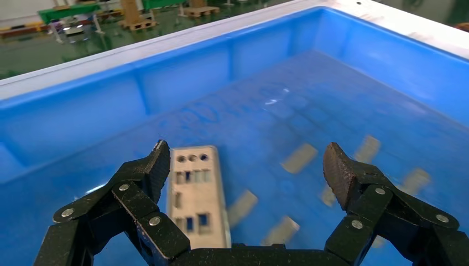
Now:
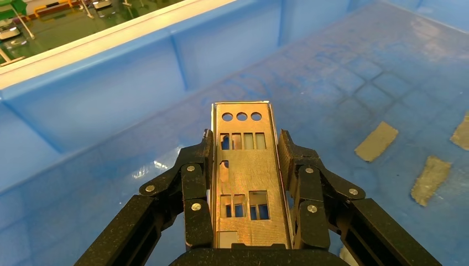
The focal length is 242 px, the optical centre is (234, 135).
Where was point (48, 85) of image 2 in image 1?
[22, 105]
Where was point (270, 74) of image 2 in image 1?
[220, 103]
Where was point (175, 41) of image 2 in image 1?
[138, 74]
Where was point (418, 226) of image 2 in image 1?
[324, 222]
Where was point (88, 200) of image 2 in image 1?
[49, 207]
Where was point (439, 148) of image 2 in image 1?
hidden
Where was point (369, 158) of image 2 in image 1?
[293, 170]
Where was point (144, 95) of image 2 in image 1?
[108, 116]
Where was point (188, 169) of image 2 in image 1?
on the gripper
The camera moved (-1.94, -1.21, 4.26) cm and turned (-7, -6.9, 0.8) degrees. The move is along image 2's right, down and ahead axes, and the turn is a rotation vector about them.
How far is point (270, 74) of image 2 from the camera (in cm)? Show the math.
In image 1: (220, 103)
Lens distortion: small
With the camera's turn undone = (220, 103) rotated by (7, 6.9, -0.8) degrees = (249, 72)
Shift in x = 249 - 270 = -21 px
Pixels from centre = 249 - 234 = 15 px
Depth = (focal length · move right - pixels from centre · move ahead) / shift = (242 · (-1.94) - 15 · 4.26) / (-21) = (-469.48 - 63.9) / (-21) = -533.38 / (-21) = 25.4 cm
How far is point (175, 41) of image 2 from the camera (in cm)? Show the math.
In image 1: (138, 74)
Lens distortion: small
With the camera's turn undone = (138, 74) rotated by (7, 6.9, -0.8) degrees = (166, 46)
Shift in x = 166 - 175 = -9 px, too small to triangulate
Estimated depth ≈ 19.5 cm
